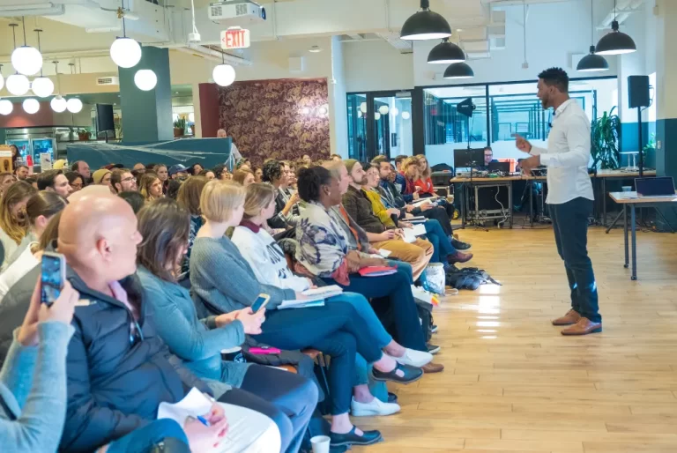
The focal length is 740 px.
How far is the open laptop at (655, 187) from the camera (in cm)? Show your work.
Edges: (635, 187), (674, 185)
Physical size ≈ 37.0 cm
Size in pixels = √((674 − 635)² + (187 − 185)²) = 39 px
Depth = focal length × physical size / size in pixels = 740 × 37.0 / 39 = 702.1 cm
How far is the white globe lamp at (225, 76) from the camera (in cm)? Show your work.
Edges: (212, 75), (235, 75)
Physical size ≈ 31.4 cm
Size in pixels = 235 − 212 = 23 px
Depth = focal length × physical size / size in pixels = 740 × 31.4 / 23 = 1010.3 cm
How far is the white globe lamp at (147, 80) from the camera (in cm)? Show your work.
Edges: (133, 80), (157, 80)
Physical size ≈ 31.3 cm
Size in pixels = 157 − 133 = 24 px
Depth = focal length × physical size / size in pixels = 740 × 31.3 / 24 = 965.1 cm
